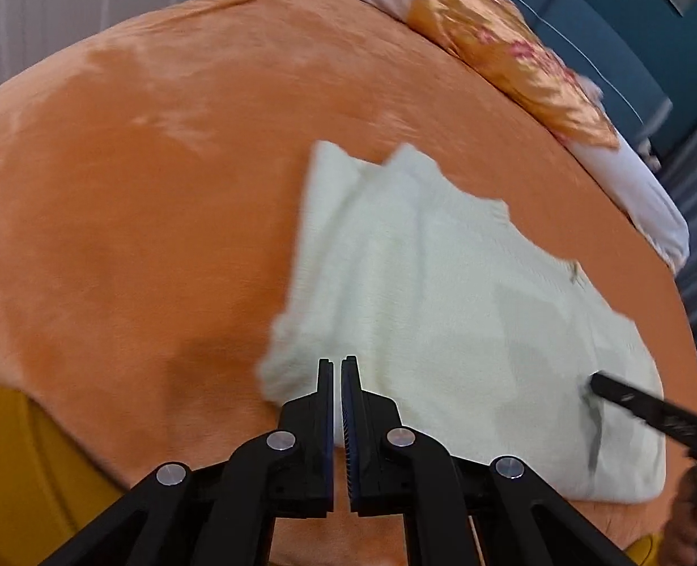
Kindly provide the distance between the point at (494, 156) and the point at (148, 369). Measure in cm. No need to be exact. Best guess: 51 cm.
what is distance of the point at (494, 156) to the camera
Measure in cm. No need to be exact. Close to 47 cm.
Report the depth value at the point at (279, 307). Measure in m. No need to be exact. Around 0.19 m.
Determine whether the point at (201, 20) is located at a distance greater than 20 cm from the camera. yes
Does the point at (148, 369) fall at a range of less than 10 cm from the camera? no
